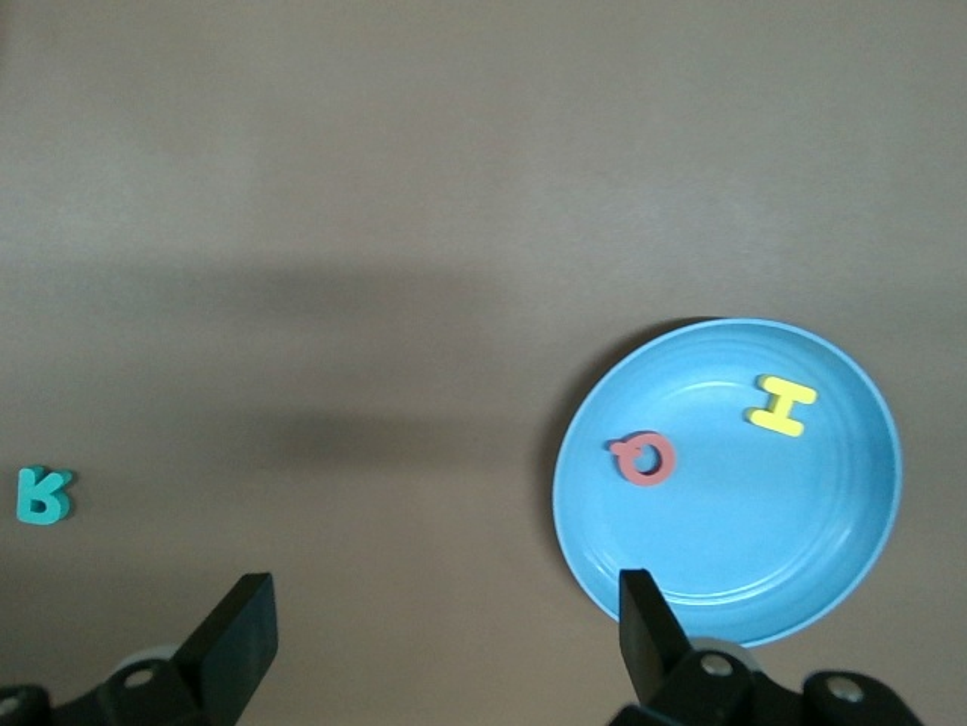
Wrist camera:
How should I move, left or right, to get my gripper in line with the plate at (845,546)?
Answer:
right
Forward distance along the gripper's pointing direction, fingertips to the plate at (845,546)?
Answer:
16.9 cm
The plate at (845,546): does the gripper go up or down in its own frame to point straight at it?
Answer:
down
